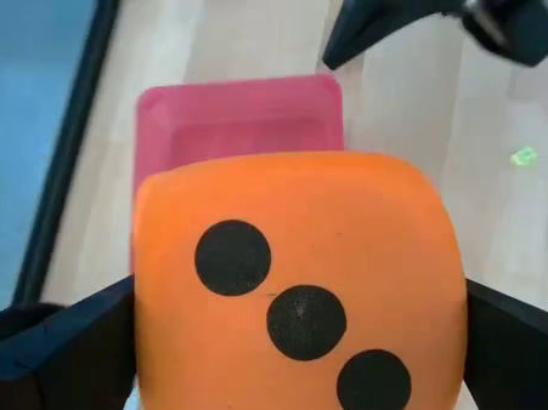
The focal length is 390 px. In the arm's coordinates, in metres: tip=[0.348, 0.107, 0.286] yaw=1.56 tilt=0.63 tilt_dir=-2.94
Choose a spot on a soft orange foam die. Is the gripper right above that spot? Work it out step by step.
Soft orange foam die: at (298, 326)
Spot straight below the gripper: (286, 290)
Gap right in the picture ≈ 0.003 m
Gap up in the picture ≈ -0.010 m
Picture right, in the arm's axes = (cos(yaw), sin(yaw)) = (cos(1.56), sin(1.56)) = (0.011, 1.000)
Picture up, in the arm's axes = (-sin(yaw), cos(yaw)) = (-1.000, 0.011)
Move = gap right * picture right + gap up * picture up = 0.003 * (0.011, 1.000) + (-0.010) * (-1.000, 0.011) = (0.010, 0.003) m
New position = tip + move = (0.348, 0.107) + (0.010, 0.003) = (0.358, 0.110) m
Distance to move = sqrt(0.010^2 + 0.003^2) = 0.010 m
Lined up (within 0.02 m)? 0.010 < 0.02, so yes
